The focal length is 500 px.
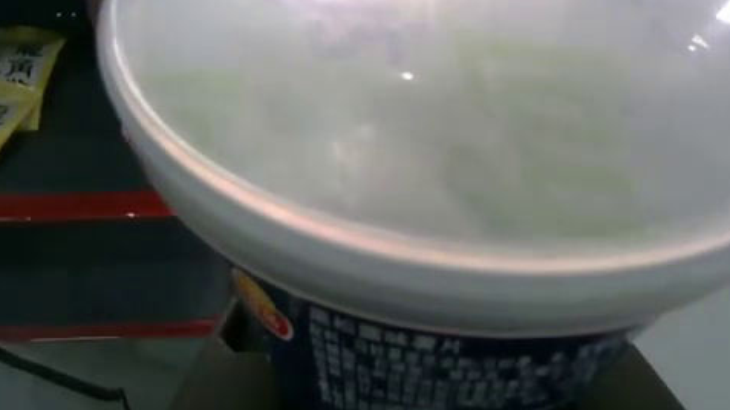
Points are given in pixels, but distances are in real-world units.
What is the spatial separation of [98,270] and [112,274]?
31mm

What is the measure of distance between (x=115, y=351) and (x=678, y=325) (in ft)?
4.09

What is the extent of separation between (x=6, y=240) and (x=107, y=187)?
528 mm

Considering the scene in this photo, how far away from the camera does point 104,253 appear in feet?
3.35

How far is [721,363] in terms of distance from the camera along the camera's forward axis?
113.5 centimetres

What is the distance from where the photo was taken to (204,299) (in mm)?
990

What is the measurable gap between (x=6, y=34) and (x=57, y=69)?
10.1cm

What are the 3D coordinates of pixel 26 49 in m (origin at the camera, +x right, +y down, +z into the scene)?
(-0.501, -0.230, 0.744)

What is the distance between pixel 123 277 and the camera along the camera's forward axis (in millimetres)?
1001

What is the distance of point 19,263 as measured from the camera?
1.00 m

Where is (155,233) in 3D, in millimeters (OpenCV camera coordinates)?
(-437, 61, 1038)

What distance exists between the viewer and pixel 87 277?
3.270ft

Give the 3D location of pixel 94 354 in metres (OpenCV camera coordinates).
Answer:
(-0.549, 0.303, 0.998)

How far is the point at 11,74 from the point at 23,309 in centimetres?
49.1

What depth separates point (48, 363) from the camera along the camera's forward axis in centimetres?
98.3

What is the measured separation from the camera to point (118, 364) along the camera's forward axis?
99.3 centimetres

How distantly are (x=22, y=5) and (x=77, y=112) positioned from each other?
191 millimetres

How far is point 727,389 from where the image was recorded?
110.6 cm
